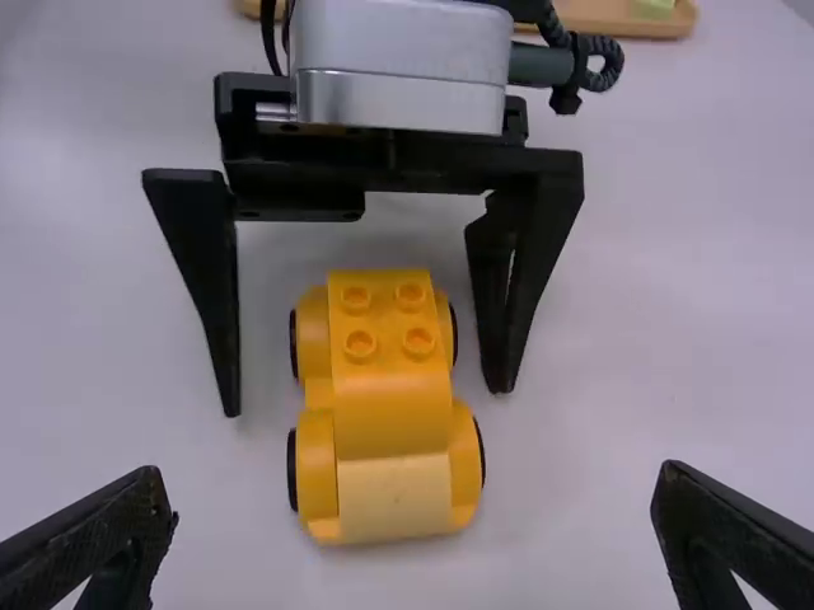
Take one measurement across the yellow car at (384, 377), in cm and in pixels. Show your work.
True size ≈ 8.5 cm
Edge pixels: (381, 270), (389, 540)
Size in the image = √((389 - 381)² + (540 - 270)²) = 270 px
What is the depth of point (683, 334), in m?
0.224
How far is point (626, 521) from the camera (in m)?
0.172
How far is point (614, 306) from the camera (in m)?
0.232
